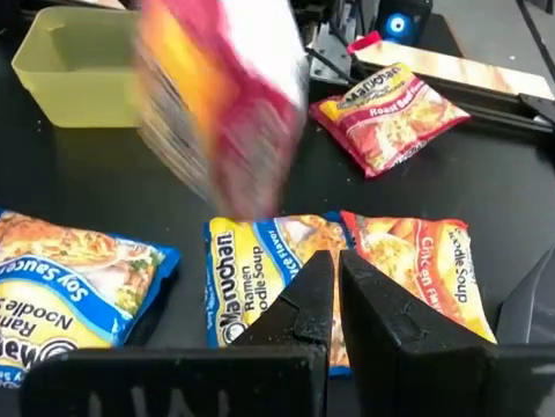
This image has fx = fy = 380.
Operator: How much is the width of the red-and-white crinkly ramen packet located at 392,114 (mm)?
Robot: approx. 123 mm
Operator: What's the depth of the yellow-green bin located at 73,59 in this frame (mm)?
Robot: approx. 425 mm
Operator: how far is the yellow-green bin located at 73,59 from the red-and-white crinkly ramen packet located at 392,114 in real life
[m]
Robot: approx. 0.363 m
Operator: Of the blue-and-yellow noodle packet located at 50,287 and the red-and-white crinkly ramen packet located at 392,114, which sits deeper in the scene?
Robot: the red-and-white crinkly ramen packet
